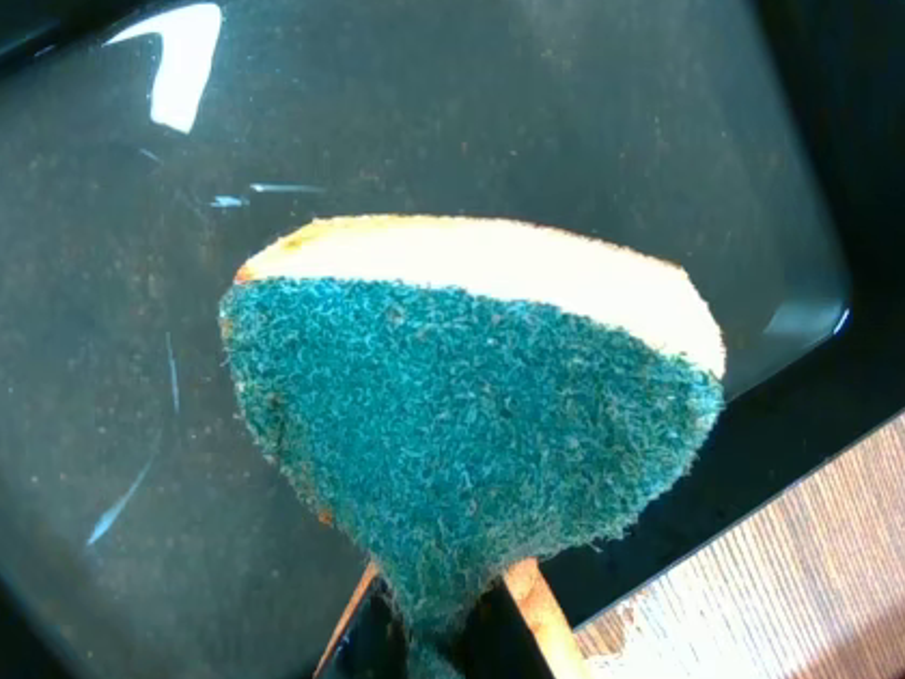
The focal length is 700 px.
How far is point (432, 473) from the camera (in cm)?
7.4
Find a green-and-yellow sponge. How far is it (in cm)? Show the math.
Location: (472, 410)
Edges: (320, 518), (707, 306)
Size in the image = sqrt((707 - 320)^2 + (518 - 306)^2) = 441 px
Physical size: about 4.8 cm
Distance from the camera = focal length * physical size / size in the image = 700 * 4.8 / 441 = 7.6 cm
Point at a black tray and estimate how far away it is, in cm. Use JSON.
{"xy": [7, 339], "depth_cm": 17.0}
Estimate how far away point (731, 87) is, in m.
0.198
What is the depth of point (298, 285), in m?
0.069
